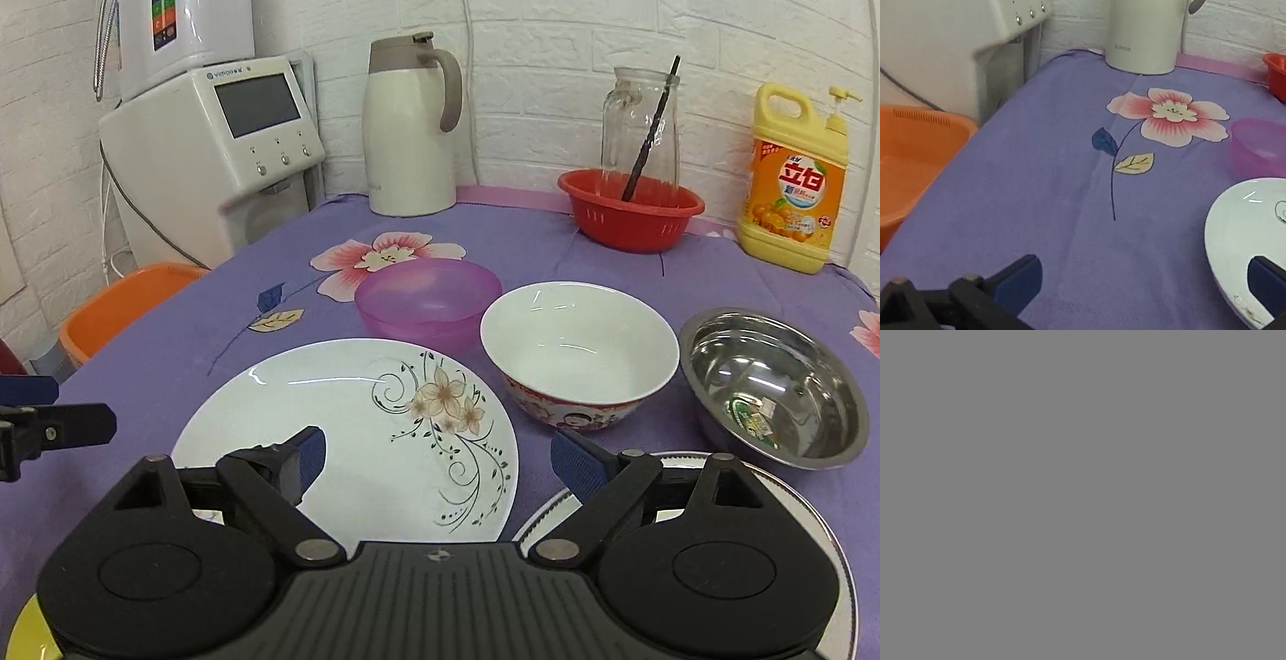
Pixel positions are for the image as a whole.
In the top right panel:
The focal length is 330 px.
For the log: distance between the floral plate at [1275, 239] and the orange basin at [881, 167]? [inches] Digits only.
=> 26.6
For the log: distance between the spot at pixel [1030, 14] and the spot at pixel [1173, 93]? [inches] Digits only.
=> 11.4
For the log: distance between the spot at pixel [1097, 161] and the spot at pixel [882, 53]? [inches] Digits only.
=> 19.6
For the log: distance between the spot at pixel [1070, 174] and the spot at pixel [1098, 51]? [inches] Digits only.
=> 15.7
